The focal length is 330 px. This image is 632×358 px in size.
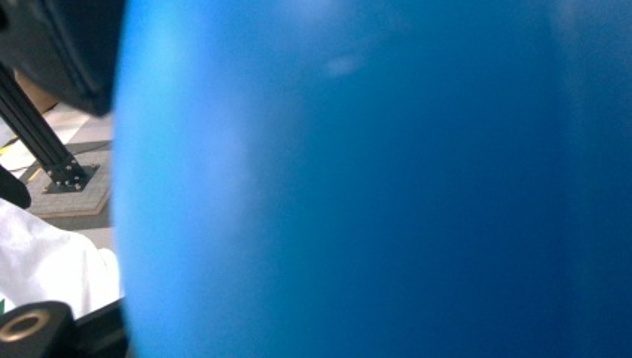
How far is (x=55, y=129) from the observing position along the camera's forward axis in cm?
158.6

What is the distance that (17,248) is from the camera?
0.338m

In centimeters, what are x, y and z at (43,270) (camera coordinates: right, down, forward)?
(-28.6, 9.7, 33.8)

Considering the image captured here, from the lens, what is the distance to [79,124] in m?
1.620

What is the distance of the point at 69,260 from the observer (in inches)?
14.18

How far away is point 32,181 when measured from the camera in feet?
4.261

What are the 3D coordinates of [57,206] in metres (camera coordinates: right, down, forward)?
(-0.960, 0.105, 1.196)

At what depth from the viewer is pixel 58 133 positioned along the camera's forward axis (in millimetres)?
1556

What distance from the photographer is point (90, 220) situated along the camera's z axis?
115.1 cm

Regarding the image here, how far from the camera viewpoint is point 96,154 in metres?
1.437

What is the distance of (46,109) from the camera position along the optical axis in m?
1.691

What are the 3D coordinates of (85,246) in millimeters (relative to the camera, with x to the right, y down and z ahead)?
(-273, 82, 383)
